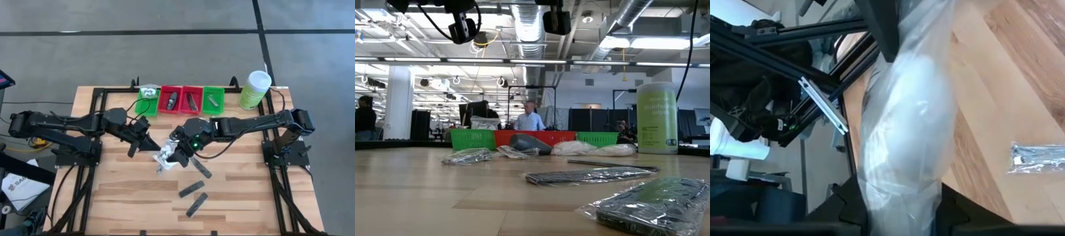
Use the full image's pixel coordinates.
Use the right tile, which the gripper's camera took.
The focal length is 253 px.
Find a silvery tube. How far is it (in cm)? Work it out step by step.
Position in the image: (1055, 156)
Edge pixels: (1060, 143), (1061, 171)
Size in pixels = √((1061 − 1060)² + (171 − 143)²) = 28 px
Physical size ≈ 2.8 cm
Depth = focal length × physical size / size in pixels = 253 × 2.8 / 28 = 25.3 cm
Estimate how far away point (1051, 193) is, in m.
0.260
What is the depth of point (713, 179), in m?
1.341
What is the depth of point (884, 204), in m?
0.073
